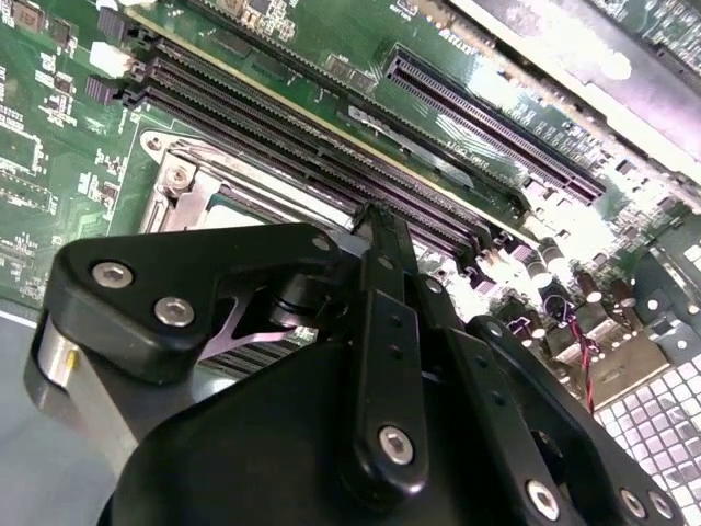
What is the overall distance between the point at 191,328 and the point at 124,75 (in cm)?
10.1

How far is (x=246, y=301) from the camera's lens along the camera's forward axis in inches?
4.03

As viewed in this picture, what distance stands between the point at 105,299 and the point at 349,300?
0.056 metres

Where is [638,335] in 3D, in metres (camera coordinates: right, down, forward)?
(0.126, 0.033, 0.187)

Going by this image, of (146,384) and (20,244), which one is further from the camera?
(20,244)

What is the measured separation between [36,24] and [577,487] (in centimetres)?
19.2

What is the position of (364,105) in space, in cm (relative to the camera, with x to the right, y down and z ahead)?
(0.5, -5.1, 14.3)

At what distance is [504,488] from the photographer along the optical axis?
6.6cm

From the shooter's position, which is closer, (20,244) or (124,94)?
(124,94)

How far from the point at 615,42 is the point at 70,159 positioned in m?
0.176

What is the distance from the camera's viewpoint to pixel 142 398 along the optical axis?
70mm

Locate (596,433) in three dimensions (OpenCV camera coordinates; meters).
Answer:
(0.055, 0.038, 0.095)

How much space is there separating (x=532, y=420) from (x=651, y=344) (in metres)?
0.113

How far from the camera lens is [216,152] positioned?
15.9cm

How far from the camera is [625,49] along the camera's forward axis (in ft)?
0.233

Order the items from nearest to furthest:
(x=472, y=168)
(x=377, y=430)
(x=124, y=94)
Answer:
1. (x=377, y=430)
2. (x=124, y=94)
3. (x=472, y=168)

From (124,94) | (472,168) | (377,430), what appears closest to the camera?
(377,430)

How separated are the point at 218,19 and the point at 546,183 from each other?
126 mm

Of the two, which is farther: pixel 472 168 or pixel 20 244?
pixel 20 244

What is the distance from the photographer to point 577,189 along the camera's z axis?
155 mm

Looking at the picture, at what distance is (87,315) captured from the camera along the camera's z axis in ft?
0.227

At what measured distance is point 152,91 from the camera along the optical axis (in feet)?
0.463

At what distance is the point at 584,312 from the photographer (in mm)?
199
